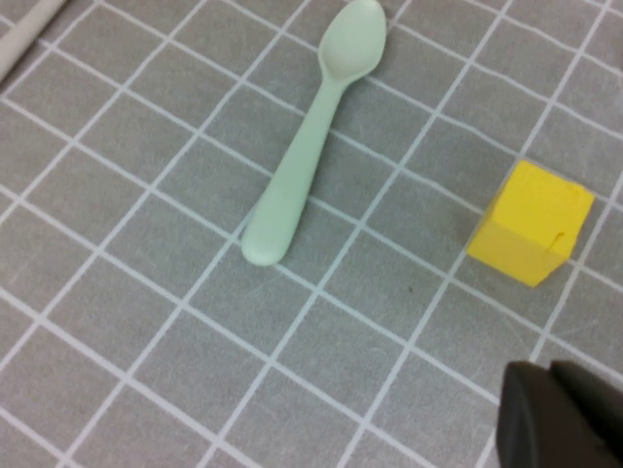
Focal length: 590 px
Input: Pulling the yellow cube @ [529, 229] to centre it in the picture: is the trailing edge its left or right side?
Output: right
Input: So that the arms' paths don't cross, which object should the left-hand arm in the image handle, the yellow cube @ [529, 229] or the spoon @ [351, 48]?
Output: the spoon
